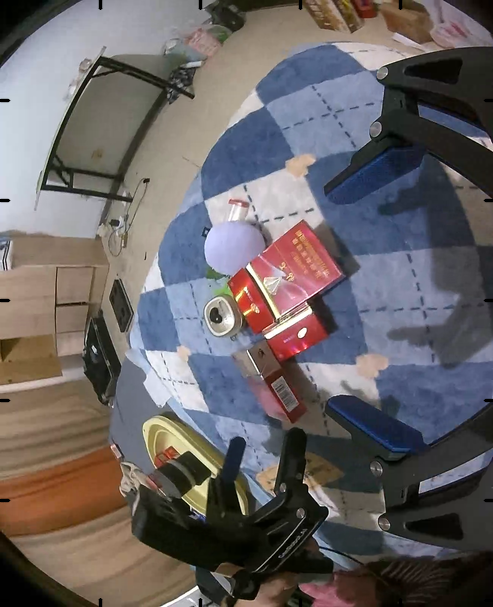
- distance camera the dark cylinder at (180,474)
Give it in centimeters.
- About 32.7 centimetres from the camera.
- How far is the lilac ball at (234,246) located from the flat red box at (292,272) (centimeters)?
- The distance is about 7.2 centimetres.
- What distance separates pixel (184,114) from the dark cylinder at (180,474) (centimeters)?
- I get 173.0 centimetres.
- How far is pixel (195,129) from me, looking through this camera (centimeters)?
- Roughly 106.3 centimetres.
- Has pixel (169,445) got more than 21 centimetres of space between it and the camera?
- yep
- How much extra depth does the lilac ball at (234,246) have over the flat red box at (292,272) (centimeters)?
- Around 3.8 centimetres deeper.
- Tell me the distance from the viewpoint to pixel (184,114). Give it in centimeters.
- Depth: 110.3 centimetres.
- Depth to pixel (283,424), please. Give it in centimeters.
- Roughly 27.8 centimetres from the viewpoint.
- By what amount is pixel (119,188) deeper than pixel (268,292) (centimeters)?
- Approximately 133.1 centimetres.
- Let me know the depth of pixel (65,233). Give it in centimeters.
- Somewhere near 143.1 centimetres.
